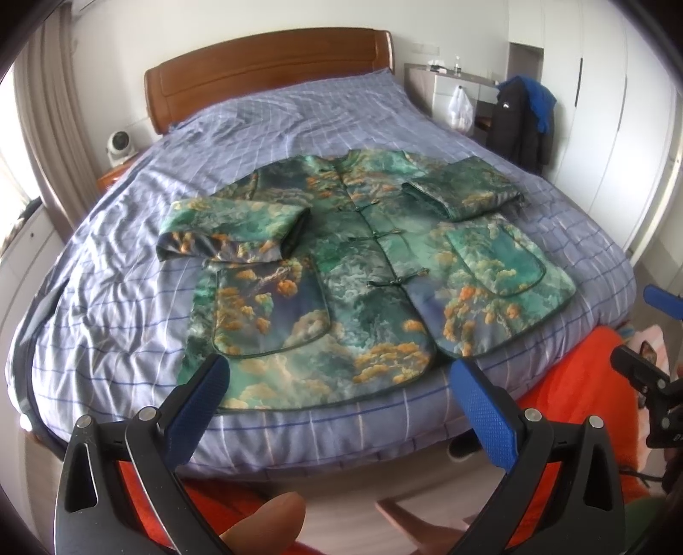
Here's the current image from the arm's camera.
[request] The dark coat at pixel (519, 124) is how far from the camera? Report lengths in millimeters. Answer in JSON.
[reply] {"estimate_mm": 1241}
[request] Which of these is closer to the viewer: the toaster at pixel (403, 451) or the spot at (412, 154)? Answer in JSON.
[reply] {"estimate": null}
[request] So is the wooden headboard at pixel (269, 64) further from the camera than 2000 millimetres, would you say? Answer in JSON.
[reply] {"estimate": false}
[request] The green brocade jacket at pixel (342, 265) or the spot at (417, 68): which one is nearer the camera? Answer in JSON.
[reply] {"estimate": "green brocade jacket at pixel (342, 265)"}
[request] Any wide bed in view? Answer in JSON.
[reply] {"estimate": true}
